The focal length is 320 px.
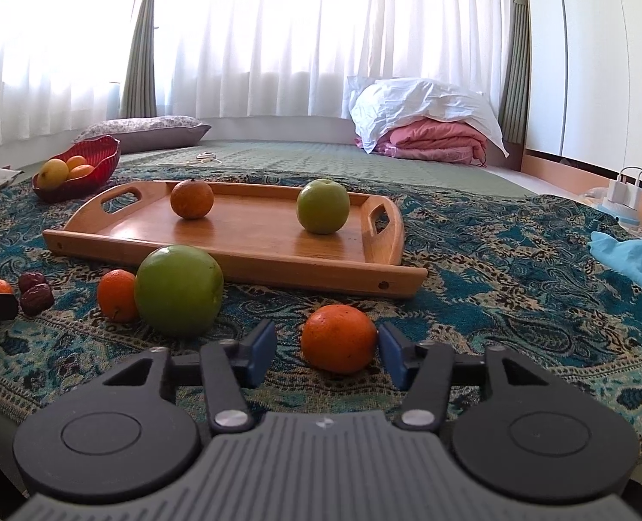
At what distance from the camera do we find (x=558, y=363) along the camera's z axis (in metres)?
0.158

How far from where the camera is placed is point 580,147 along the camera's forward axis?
93.2 cm

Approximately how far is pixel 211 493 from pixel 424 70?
6.311 feet

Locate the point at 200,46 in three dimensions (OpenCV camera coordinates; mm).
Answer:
(-724, -1257, 1483)

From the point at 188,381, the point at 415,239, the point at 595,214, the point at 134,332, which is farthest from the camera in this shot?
the point at 595,214

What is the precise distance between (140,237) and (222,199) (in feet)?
0.539

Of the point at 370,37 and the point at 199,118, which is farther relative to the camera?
the point at 199,118

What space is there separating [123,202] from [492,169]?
148.8 cm

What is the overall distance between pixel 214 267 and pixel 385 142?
134.7cm

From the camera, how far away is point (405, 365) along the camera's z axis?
0.301ft

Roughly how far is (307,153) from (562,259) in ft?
3.401

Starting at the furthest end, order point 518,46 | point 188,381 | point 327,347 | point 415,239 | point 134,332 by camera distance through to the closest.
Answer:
point 518,46 → point 415,239 → point 134,332 → point 327,347 → point 188,381

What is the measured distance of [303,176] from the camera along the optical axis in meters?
0.642

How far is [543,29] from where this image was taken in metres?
1.003

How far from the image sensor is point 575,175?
997 mm

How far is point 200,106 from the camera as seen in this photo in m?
1.646

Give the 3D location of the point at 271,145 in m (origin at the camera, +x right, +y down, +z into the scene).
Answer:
(-0.243, -0.556, 1.469)

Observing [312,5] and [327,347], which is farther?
[312,5]

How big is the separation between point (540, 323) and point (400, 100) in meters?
1.364

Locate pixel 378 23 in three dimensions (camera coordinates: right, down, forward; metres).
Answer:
(0.314, -1.306, 1.390)

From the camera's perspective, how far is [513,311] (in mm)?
219

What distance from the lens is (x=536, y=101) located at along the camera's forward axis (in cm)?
123.5
